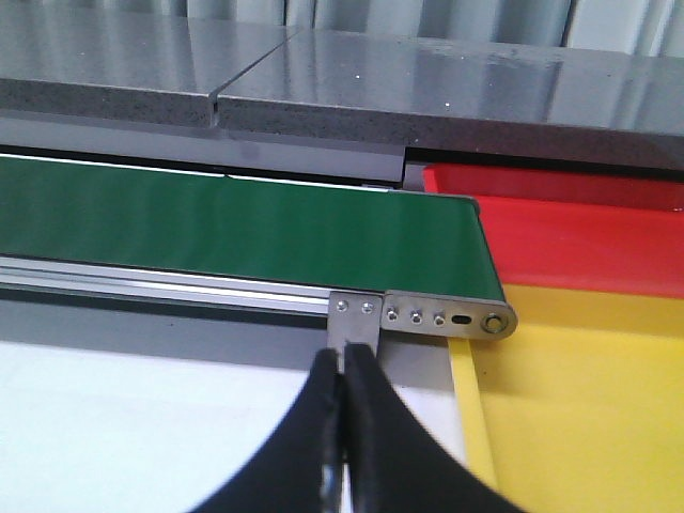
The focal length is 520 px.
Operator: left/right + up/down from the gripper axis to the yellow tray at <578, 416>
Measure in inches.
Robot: 5.7 inches right and 5.7 inches down.
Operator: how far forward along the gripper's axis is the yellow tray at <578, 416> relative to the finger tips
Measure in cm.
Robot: 17.5 centimeters.
